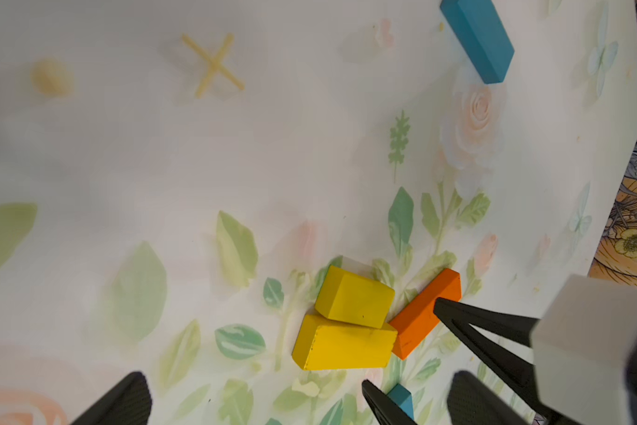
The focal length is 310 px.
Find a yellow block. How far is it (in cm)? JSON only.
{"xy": [333, 345], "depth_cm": 20.9}
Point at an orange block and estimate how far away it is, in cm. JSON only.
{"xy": [416, 320], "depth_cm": 26.0}
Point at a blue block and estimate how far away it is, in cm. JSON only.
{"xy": [466, 5], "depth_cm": 22.3}
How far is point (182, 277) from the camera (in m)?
0.157
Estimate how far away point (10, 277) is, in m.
0.119
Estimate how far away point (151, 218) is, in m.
0.143
